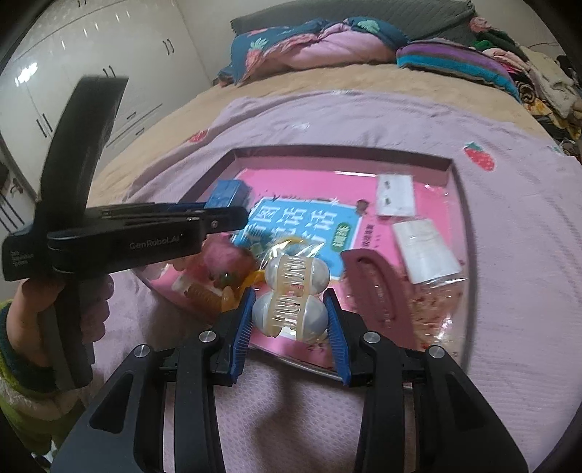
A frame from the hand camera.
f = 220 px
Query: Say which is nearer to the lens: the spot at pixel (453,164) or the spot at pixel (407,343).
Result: The spot at pixel (407,343) is closest.
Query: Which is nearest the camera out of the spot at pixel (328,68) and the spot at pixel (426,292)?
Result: The spot at pixel (426,292) is nearer the lens.
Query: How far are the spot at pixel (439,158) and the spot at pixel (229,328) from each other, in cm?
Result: Estimated: 25.7 centimetres.
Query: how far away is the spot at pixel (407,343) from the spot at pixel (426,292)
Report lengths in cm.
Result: approx 4.2 centimetres
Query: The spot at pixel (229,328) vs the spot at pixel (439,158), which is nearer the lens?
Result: The spot at pixel (229,328) is in front.
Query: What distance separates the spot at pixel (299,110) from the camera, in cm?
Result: 43.2 centimetres or so.
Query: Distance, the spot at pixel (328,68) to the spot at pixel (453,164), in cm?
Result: It comes to 103.2 centimetres.
